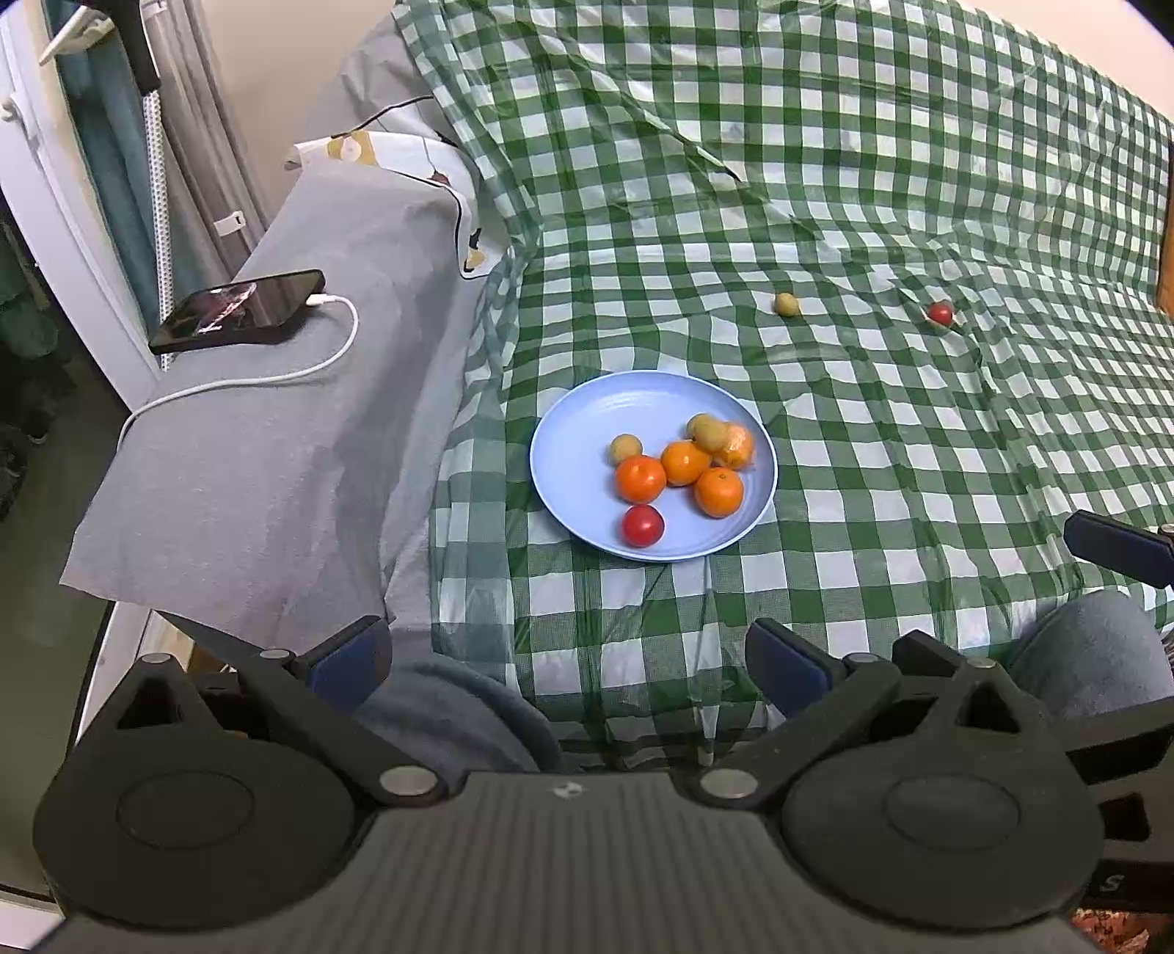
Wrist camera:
(1) Assuming identical actual sizes, which would cover fewer pixels: the loose yellow fruit at (786, 303) or the phone?
Solution: The loose yellow fruit.
(2) Seen from the camera, is the motion left or right when the hand shifts sideways from where the phone is to where the loose red tomato at (940, 314) is?
Solution: Right.
(3) If the camera were pointing due south, would the phone be east or west of the loose red tomato at (940, 314)?
Solution: East.
(4) If the phone were perfectly sharp in this shot, would any blur on the loose red tomato at (940, 314) come from it being behind the focus or in front of the focus?
Solution: Behind the focus.
(5) In a horizontally flipped, selfie-style version of this photo, is the loose yellow fruit at (786, 303) on the right or left?
Solution: Left.
